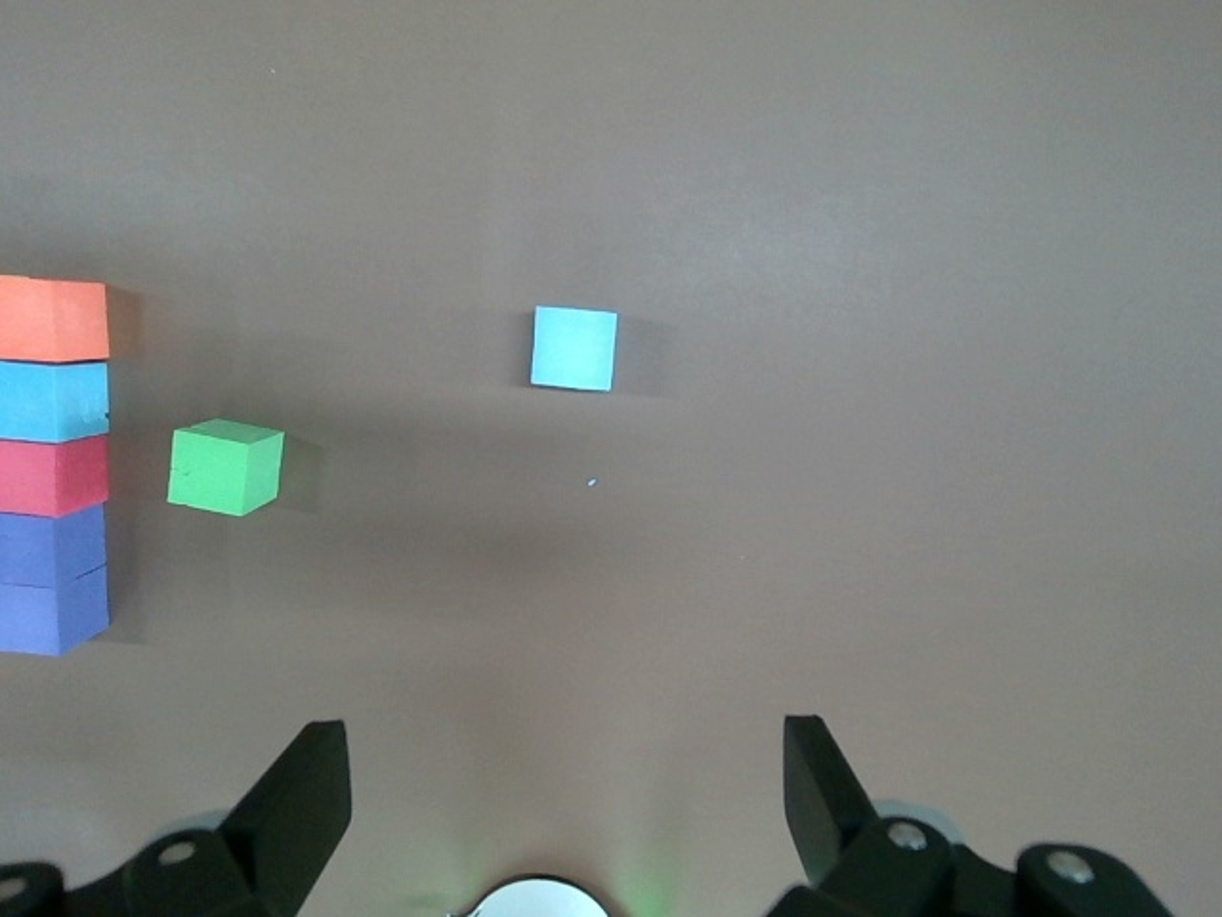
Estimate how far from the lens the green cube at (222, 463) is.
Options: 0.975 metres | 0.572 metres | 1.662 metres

0.572 metres

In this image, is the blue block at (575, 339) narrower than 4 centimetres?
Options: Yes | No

No

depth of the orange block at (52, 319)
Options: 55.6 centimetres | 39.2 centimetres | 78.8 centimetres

55.6 centimetres

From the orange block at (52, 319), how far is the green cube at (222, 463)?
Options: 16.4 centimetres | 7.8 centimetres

16.4 centimetres

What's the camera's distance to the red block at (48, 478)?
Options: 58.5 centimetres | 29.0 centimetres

58.5 centimetres

